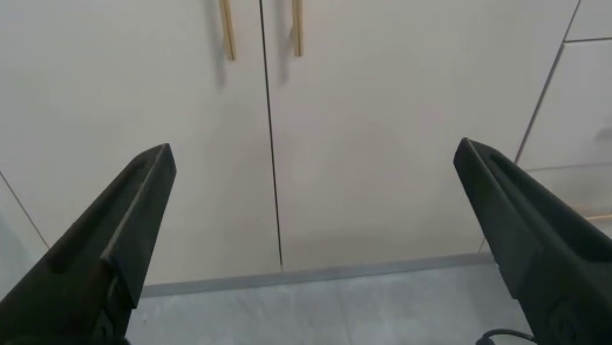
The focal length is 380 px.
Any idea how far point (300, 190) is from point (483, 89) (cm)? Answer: That's roughly 30.3 cm.
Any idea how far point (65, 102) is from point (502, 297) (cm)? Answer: That's roughly 87.2 cm.
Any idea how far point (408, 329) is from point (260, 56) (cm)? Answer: That's roughly 59.8 cm.
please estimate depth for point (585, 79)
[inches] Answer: About 22.2 in.
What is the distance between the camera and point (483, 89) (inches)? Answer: The depth is 21.6 in.
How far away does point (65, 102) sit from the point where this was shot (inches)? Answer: 18.4 in.
